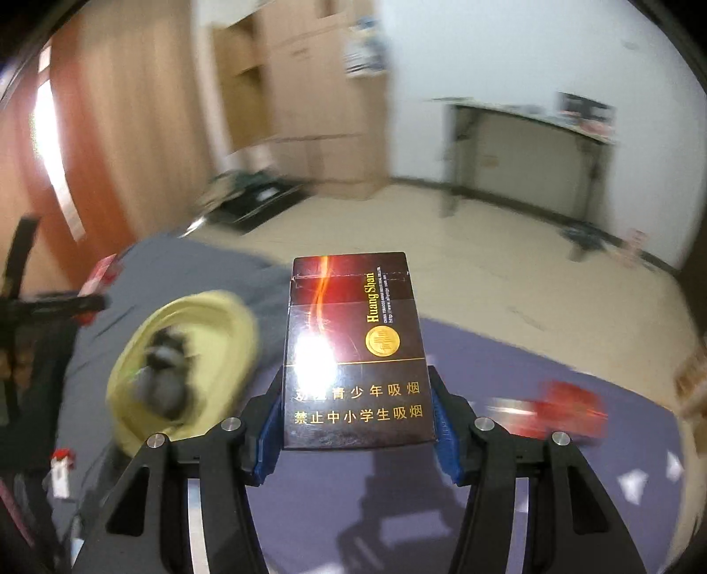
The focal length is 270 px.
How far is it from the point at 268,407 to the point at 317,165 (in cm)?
193.8

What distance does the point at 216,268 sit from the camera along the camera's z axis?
1.493ft

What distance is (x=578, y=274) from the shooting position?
1000mm

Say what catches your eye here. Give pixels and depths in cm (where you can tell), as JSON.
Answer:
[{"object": "dark brown carton", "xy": [356, 353], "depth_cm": 9.7}, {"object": "yellow basin", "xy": [221, 317]}, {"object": "purple cover", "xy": [354, 508], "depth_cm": 17.9}]

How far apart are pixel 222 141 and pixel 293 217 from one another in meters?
0.981

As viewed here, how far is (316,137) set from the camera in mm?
1579

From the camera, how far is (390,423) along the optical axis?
8.4cm

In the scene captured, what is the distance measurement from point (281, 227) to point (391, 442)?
1.679m

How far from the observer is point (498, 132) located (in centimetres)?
130.8

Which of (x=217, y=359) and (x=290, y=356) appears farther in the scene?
(x=217, y=359)

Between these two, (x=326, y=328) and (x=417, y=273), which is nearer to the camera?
(x=326, y=328)

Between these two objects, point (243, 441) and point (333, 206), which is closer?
point (243, 441)

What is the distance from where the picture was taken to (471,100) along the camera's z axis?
1250 millimetres

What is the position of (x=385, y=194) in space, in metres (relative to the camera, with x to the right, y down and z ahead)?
(0.183, -0.721, 1.769)

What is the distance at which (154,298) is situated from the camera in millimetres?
430

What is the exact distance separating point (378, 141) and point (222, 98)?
1228 mm

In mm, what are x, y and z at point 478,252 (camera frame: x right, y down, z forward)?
(564, -226, 1190)

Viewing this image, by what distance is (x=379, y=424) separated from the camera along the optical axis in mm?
84
